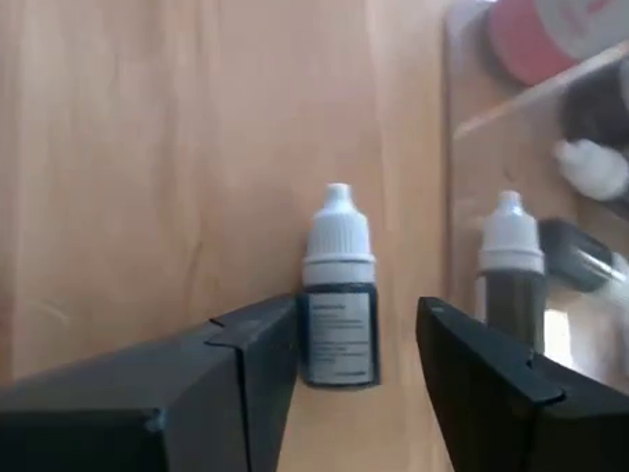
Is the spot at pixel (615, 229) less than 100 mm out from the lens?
Nope
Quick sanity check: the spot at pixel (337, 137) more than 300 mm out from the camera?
Nope
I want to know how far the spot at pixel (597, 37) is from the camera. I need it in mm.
130
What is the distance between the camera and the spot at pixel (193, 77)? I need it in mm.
107
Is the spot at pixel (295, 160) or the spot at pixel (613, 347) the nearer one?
spot at pixel (295, 160)
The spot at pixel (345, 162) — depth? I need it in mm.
123
